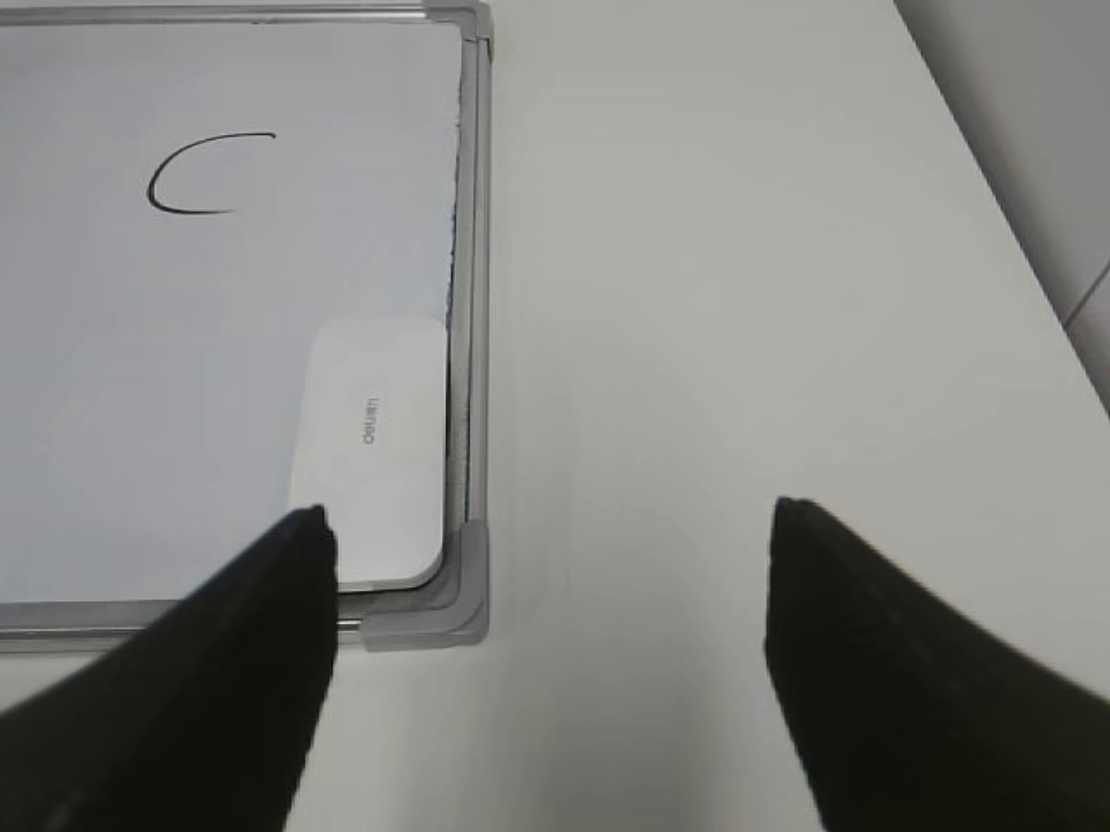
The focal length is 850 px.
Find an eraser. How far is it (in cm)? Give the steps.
Position in the image: (372, 446)
Opposite edges: (296, 453), (445, 454)
Span in the image = sqrt((445 - 296)^2 + (454 - 453)^2) = 149 px
Physical span ≈ 6.6 cm
Depth = focal length * physical span / span in the image = 850 * 6.6 / 149 = 37.7 cm
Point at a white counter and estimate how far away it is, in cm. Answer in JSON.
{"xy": [729, 311], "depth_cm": 43.6}
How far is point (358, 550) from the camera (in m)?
0.324
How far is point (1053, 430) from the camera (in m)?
0.393
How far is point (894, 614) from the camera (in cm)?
8.9
